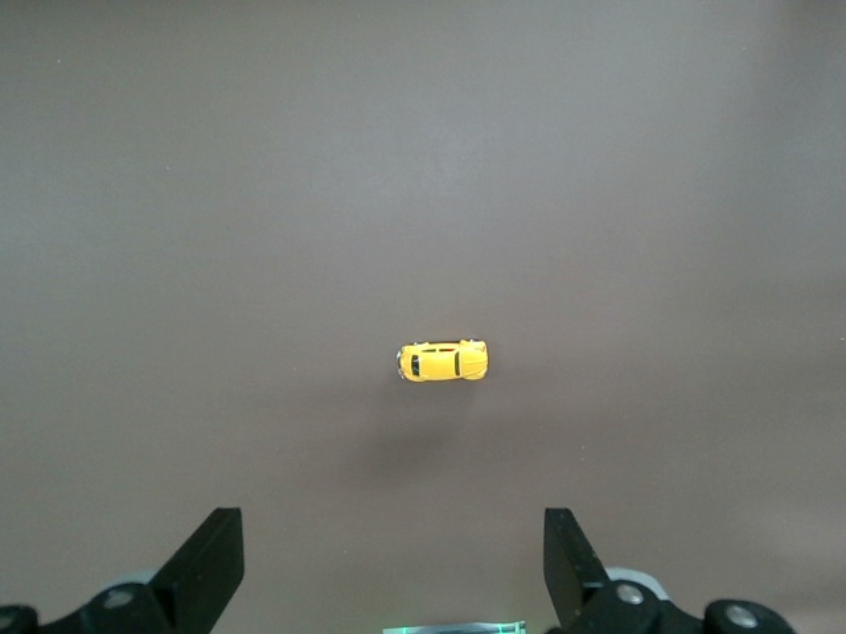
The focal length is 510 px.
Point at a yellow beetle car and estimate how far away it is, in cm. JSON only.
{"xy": [432, 359], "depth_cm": 60.4}
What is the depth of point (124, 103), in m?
0.598
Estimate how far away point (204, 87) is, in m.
0.594
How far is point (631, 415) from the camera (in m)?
0.644
